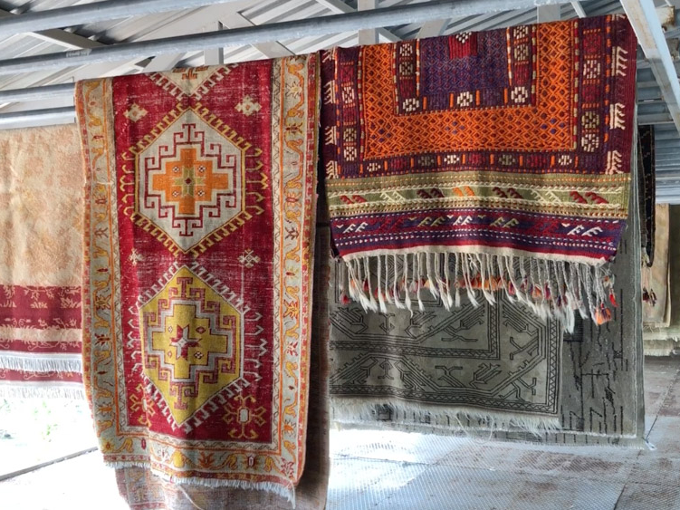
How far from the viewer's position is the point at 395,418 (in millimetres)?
2445

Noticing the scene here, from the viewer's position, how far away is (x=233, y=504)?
7.52 feet

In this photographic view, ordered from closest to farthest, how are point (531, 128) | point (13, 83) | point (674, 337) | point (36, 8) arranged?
point (531, 128) → point (36, 8) → point (13, 83) → point (674, 337)

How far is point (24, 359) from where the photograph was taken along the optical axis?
259 centimetres

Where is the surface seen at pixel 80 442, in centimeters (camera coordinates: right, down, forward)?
(-239, 173, 696)

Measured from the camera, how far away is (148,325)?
2.23 meters

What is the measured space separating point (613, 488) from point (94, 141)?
377cm

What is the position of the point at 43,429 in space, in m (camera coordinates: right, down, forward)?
(-3.29, 1.94, 8.42)

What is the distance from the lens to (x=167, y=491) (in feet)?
7.51

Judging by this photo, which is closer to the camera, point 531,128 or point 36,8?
point 531,128

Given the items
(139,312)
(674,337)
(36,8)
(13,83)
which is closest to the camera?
(139,312)

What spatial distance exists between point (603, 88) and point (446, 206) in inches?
18.6

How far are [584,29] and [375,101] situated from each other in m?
0.55

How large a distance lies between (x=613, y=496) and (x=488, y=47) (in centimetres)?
339

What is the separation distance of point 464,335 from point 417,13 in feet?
3.36

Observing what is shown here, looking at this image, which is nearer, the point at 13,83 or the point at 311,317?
the point at 311,317

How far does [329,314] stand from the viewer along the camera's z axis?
2.19 meters

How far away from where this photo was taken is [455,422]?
7.77 ft

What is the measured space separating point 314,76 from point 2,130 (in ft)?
4.06

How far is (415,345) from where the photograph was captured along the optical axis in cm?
241

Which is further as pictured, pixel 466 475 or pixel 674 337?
pixel 674 337

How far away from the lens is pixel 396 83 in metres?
2.01

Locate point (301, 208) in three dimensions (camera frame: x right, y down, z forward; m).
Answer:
(-0.10, -0.13, 2.08)
